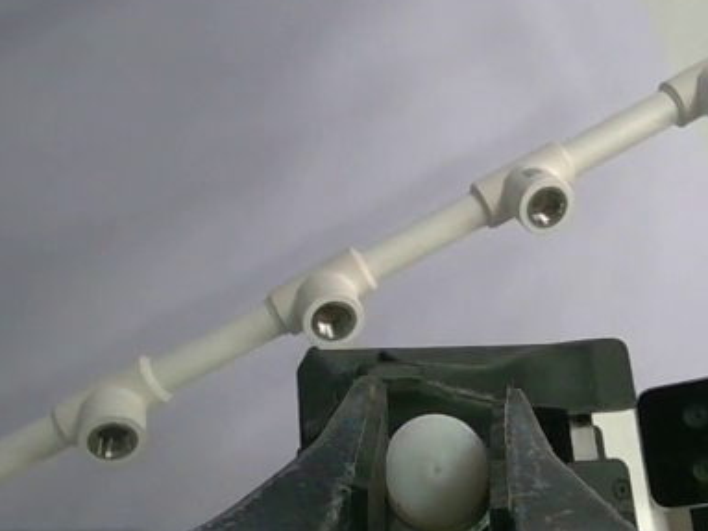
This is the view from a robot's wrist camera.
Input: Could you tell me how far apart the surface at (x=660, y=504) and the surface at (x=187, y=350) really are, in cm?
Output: about 33.8 cm
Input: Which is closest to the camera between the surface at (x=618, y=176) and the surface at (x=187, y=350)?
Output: the surface at (x=187, y=350)
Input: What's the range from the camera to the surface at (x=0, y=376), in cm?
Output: about 83.1 cm
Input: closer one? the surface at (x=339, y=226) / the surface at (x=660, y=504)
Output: the surface at (x=660, y=504)
